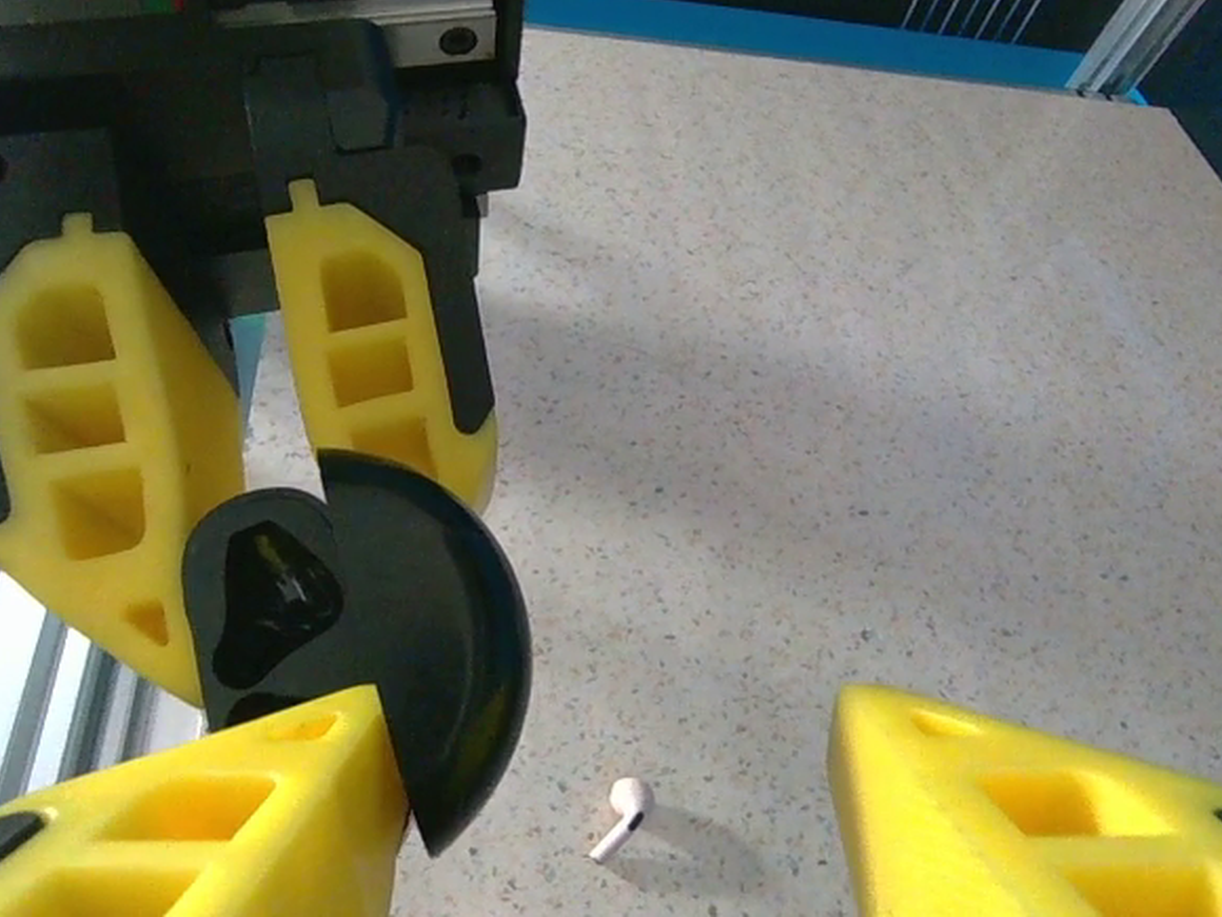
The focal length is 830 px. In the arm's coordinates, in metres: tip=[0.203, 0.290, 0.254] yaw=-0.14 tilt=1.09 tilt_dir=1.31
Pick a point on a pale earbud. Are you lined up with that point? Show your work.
Pale earbud: at (624, 818)
Where the gripper would land, going straight down: (474, 913)
Gap right in the image ≈ 0.052 m
Gap up in the image ≈ 0.031 m
Image right, in the arm's axes = (cos(yaw), sin(yaw)) = (cos(-0.14), sin(-0.14)) = (0.990, -0.140)
Image up, in the arm's axes = (-sin(yaw), cos(yaw)) = (0.140, 0.990)
Move = gap right · image right + gap up · image up = 0.052 · (0.990, -0.140) + 0.031 · (0.140, 0.990) = (0.056, 0.023) m
Goal = tip + move = (0.203, 0.290) + (0.056, 0.023) = (0.259, 0.313) m
Distance to move = √(0.056² + 0.023²) = 0.061 m
Lined up (within 0.02 m)? 0.061 ≥ 0.02, so no
